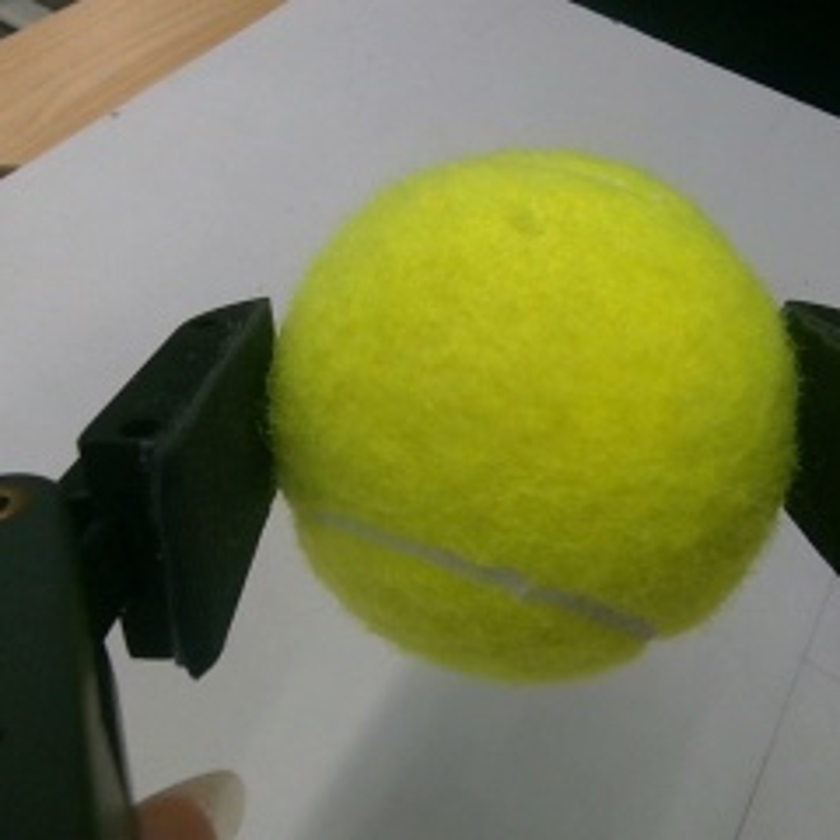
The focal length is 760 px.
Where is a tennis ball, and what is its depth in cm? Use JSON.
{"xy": [530, 411], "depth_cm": 8.5}
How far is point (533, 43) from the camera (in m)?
0.352
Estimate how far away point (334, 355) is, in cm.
9.2
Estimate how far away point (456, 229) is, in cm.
8.9
